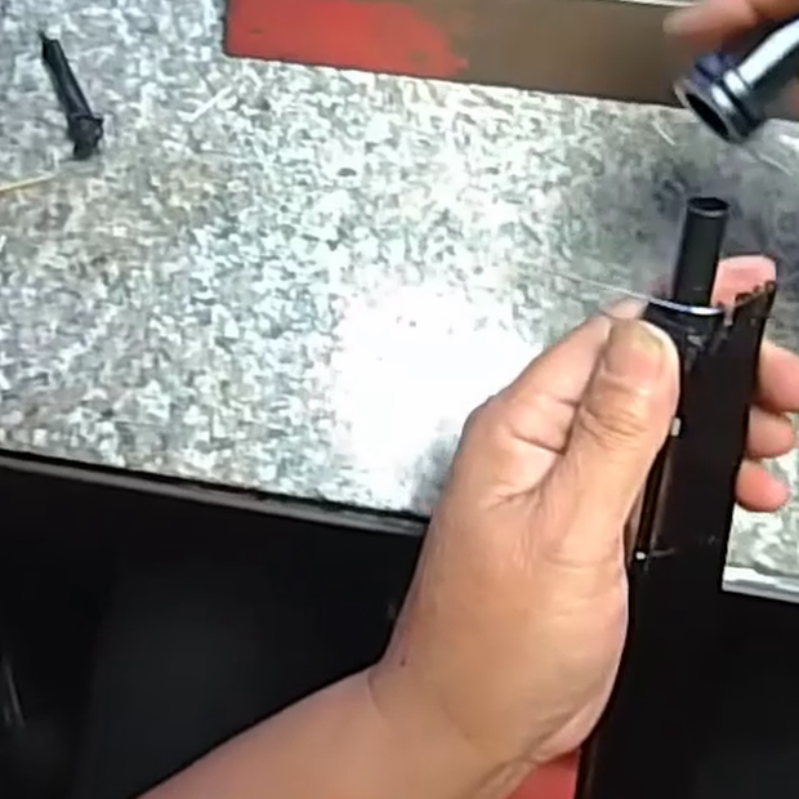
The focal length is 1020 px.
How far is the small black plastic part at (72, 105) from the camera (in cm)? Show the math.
Endpoints: (48, 34), (89, 160)
True size ≈ 4.7 cm
Apparent size = sqrt((89 - 48)^2 + (160 - 34)^2) = 133 px
Depth = focal length * true size / apparent size = 1020 * 4.7 / 133 = 36.0 cm
